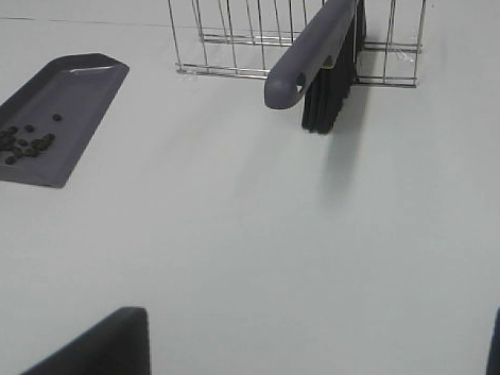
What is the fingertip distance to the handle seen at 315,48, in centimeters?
37.6 cm
